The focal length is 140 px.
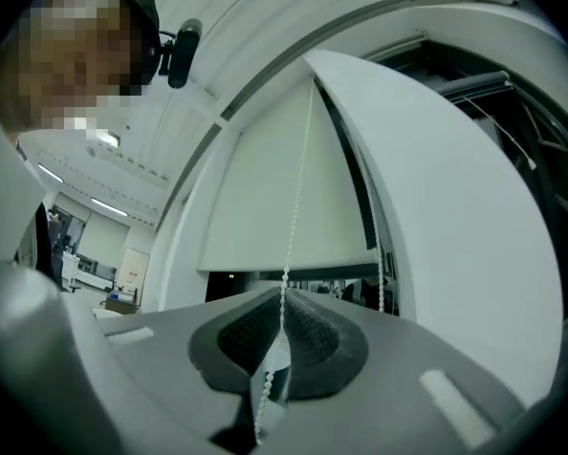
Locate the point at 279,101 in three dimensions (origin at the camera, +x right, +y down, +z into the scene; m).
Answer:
(-0.034, -0.864, 0.790)

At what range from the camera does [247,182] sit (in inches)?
22.90

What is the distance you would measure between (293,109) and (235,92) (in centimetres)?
63.5

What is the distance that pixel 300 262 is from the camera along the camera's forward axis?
27.0 centimetres

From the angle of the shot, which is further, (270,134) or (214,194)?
(214,194)

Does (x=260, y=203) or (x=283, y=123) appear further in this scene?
(x=283, y=123)

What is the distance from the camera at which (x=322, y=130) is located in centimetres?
38.3

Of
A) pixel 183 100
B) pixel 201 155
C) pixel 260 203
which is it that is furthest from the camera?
pixel 201 155

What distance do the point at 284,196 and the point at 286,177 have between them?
0.228 feet

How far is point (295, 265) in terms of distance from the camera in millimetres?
276

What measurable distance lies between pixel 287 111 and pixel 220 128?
88.1 centimetres

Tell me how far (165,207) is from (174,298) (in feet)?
9.751

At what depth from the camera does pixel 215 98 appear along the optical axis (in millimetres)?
947

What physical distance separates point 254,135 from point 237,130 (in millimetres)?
395

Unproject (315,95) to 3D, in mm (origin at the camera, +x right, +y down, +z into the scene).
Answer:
(140, -603, 500)

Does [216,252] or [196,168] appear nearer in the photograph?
[216,252]

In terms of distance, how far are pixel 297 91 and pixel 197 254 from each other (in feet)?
3.600

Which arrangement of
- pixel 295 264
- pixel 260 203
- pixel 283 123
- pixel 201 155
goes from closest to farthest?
1. pixel 295 264
2. pixel 260 203
3. pixel 283 123
4. pixel 201 155

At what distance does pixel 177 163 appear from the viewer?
5.483 feet

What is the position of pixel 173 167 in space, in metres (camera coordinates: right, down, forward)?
(-1.649, -0.866, 1.738)

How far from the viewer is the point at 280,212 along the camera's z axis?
37.8cm

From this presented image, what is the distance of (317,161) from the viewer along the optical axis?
34.2 centimetres

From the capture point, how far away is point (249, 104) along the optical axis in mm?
835
